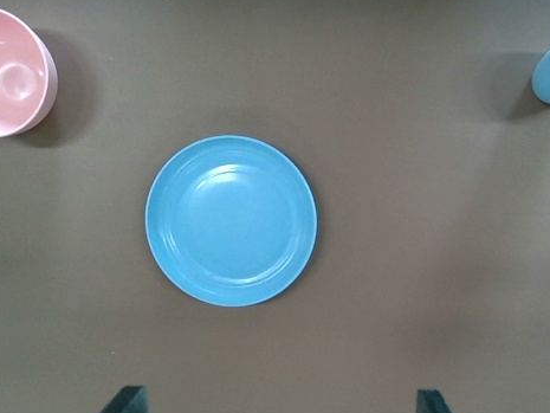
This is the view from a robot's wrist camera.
At what distance from the camera does pixel 290,27 appear? approx. 0.538 meters
At what distance from the camera does the blue plate at 232,220 appear? approx. 0.556 meters
At what distance from the camera does pixel 245,96 appear? approx. 0.549 meters
At what distance from the camera does pixel 478,129 appear? approx. 0.522 meters
At what distance from the camera does pixel 18,136 appear? approx. 0.581 meters
